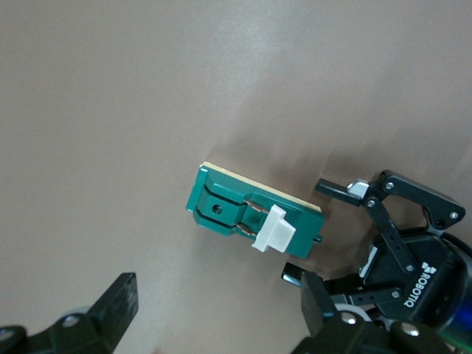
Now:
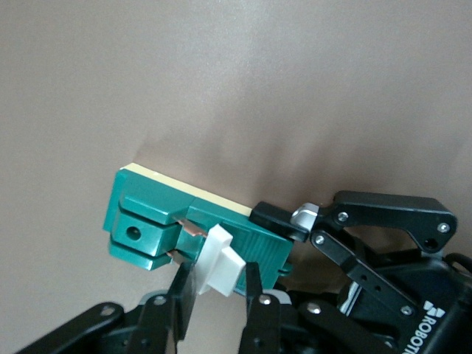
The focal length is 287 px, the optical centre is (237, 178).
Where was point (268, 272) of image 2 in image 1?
[305, 241]
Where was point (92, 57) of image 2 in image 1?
[182, 83]
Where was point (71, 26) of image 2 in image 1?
[169, 60]
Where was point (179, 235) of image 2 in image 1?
[245, 212]
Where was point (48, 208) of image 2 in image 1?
[135, 194]
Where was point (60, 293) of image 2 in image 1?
[138, 262]
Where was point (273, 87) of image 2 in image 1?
[315, 108]
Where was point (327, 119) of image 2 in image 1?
[353, 132]
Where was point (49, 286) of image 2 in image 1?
[129, 256]
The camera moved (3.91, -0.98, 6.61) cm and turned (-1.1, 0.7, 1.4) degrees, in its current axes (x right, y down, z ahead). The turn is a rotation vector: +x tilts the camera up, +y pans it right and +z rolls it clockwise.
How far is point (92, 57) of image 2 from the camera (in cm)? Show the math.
Same point in image 1: (182, 83)
Lens distortion: small
Without the rotation = (182, 83) rotated by (1.1, -0.7, -1.4) degrees = (176, 78)
Disparity in x = 176 - 92 = 84 px
Pixels from centre = 176 - 237 = -61 px
Depth = (focal length * move right - pixels from centre * move ahead) / disparity = (287 * 3.91 - (-61) * 6.61) / 84 = (1122.17 - (-403.21)) / 84 = 1525.38 / 84 = 18.2 cm
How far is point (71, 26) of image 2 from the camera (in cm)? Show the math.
Same point in image 1: (169, 60)
Lens distortion: small
Without the rotation = (169, 60) rotated by (1.1, -0.7, -1.4) degrees = (162, 55)
Disparity in x = 162 - 71 = 91 px
Pixels from centre = 162 - 237 = -75 px
Depth = (focal length * move right - pixels from centre * move ahead) / disparity = (287 * 3.91 - (-75) * 6.61) / 91 = (1122.17 - (-495.75)) / 91 = 1617.92 / 91 = 17.8 cm
